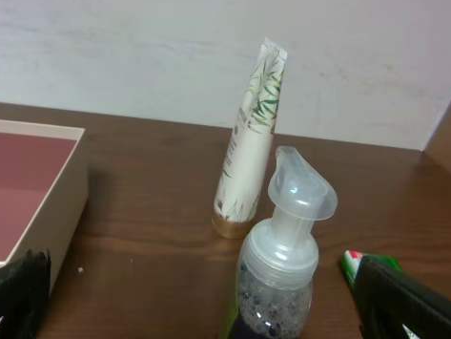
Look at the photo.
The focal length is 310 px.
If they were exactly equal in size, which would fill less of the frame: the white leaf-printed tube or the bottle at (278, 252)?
The white leaf-printed tube.
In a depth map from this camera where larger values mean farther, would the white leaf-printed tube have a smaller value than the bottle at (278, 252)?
No.
